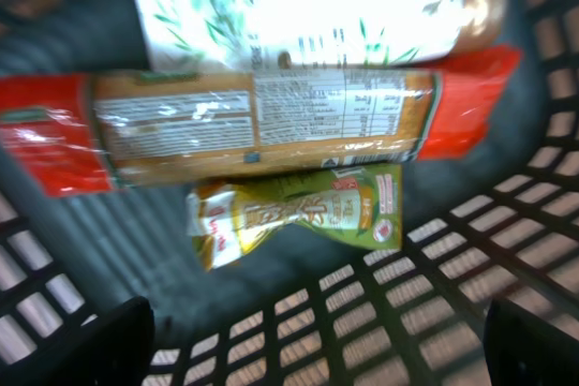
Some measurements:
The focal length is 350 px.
fingers to the basket located at x=569, y=267 how far
No need to be exact. Spell it out. Don't guess: give "none" if it isn't shown. One hundred sixty-five millimetres.
